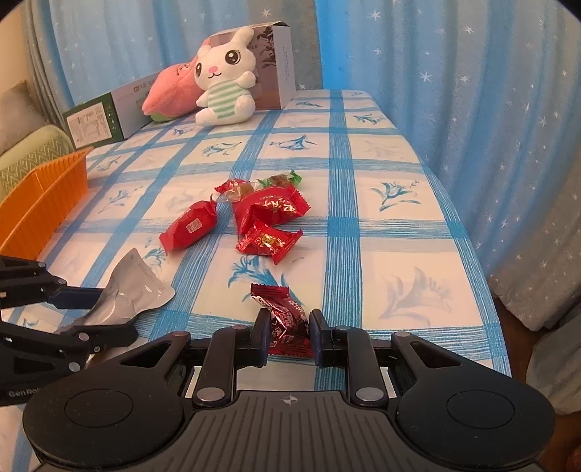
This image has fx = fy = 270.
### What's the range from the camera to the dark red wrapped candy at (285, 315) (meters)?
Looks like 0.140 meters.

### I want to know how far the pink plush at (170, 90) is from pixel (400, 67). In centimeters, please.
That's roughly 53.4 centimeters.

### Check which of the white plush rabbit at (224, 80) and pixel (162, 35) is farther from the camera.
The more distant is pixel (162, 35).

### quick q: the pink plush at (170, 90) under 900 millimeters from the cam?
Yes.

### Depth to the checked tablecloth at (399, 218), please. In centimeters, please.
Estimated at 23.8 centimeters.

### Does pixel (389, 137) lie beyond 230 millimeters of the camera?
Yes.

